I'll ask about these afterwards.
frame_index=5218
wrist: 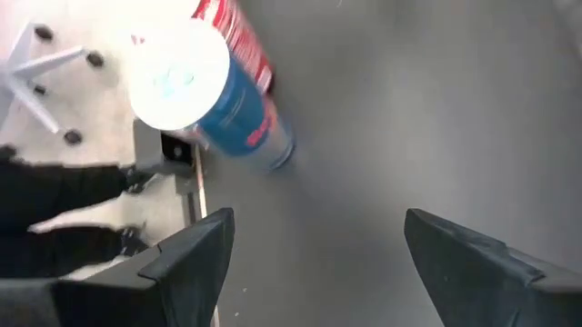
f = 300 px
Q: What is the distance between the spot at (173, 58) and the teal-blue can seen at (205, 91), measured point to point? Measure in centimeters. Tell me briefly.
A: They're about 2.4cm apart.
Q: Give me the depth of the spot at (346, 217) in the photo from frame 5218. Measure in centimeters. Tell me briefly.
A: 23.9cm, roughly.
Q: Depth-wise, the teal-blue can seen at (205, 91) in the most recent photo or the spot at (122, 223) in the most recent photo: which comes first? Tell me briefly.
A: Going with the teal-blue can seen at (205, 91) in the most recent photo.
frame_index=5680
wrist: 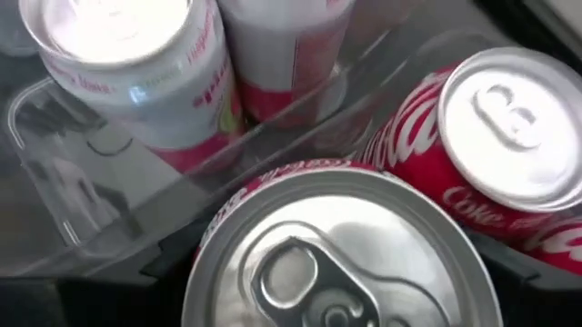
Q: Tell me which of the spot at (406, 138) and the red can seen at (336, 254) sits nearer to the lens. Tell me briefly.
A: It's the red can seen at (336, 254).
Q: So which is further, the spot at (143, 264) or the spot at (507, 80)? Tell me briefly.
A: The spot at (507, 80), by depth.
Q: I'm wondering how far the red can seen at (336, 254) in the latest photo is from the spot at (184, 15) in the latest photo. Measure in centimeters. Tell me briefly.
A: I'd say 9.2cm.
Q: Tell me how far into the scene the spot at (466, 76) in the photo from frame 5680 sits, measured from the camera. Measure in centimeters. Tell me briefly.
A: Looks like 9.8cm.
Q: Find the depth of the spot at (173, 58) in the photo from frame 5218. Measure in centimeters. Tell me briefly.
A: 13.8cm or so.
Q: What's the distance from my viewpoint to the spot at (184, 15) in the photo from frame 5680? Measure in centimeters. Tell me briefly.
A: 10.0cm from the camera.
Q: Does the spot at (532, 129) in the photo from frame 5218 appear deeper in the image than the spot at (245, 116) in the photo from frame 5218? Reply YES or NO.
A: YES
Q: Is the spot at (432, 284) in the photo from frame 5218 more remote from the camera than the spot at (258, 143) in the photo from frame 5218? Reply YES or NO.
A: NO
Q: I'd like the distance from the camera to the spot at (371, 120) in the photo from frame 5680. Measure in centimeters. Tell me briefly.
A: The depth is 23.5cm.
